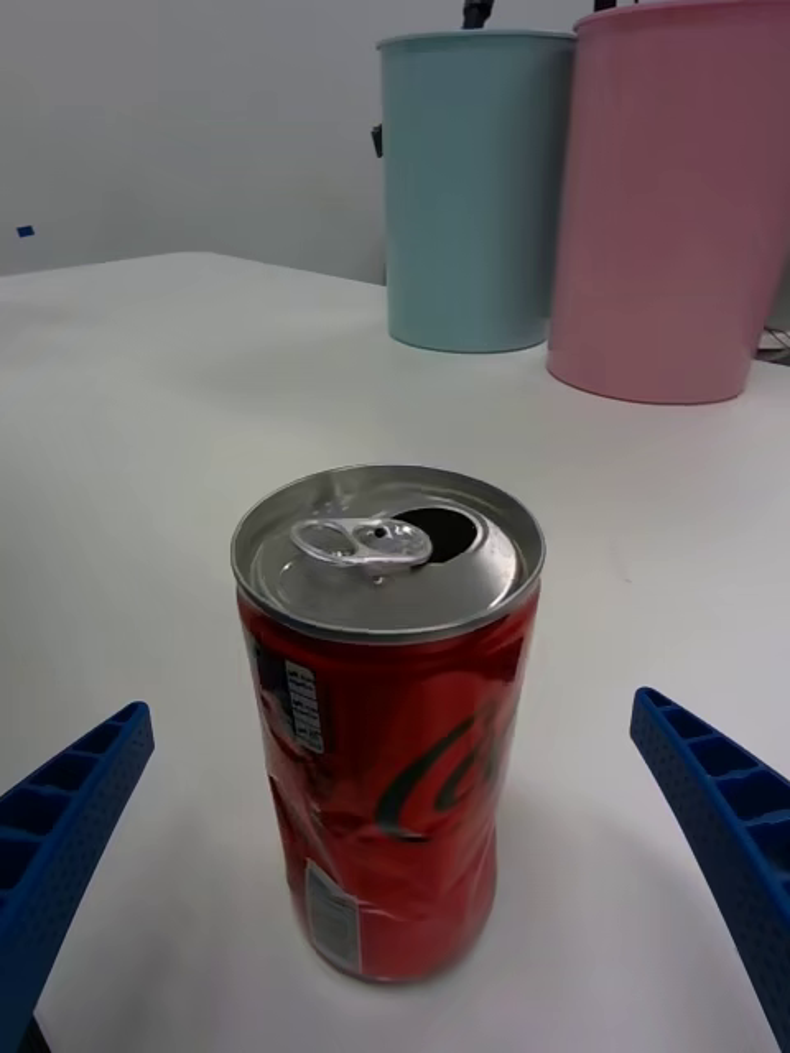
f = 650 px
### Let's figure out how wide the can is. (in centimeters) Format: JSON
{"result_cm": 4.5}

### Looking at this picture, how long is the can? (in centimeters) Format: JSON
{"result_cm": 11.0}

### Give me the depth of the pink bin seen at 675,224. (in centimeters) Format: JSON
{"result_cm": 38.6}

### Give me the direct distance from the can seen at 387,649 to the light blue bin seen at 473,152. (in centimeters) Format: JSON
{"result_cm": 48.3}

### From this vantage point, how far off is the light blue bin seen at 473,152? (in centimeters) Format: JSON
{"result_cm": 46.9}

